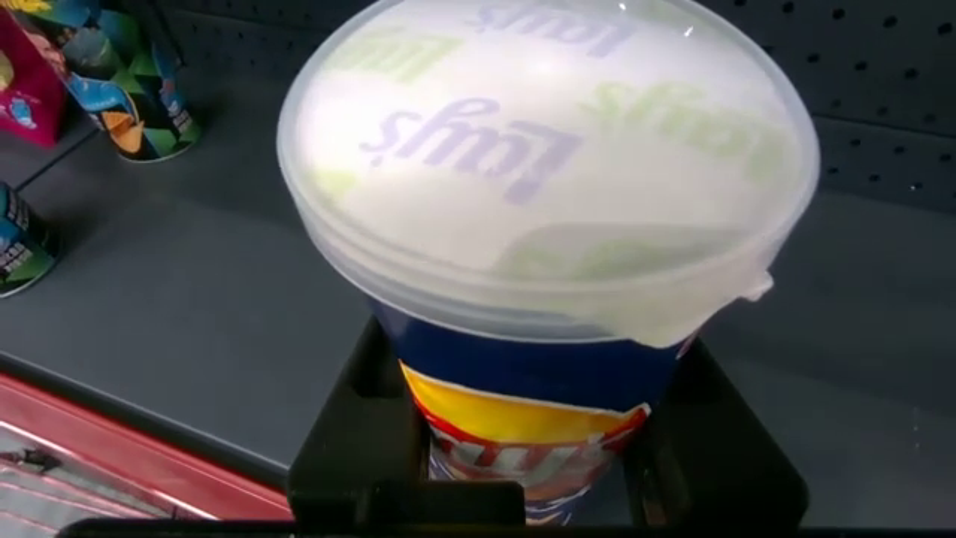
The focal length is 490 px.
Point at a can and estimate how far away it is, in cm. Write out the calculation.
Pixel: (111, 65)
Edges: (71, 92), (145, 34)
Apparent size = √((145 - 71)² + (92 - 34)²) = 94 px
True size ≈ 6.0 cm
Depth = focal length · true size / apparent size = 490 · 6.0 / 94 = 31.3 cm
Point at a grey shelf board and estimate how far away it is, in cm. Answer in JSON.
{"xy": [194, 314], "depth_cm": 28.8}
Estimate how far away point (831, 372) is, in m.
0.26
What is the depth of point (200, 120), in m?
0.40
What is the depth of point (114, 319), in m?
0.29
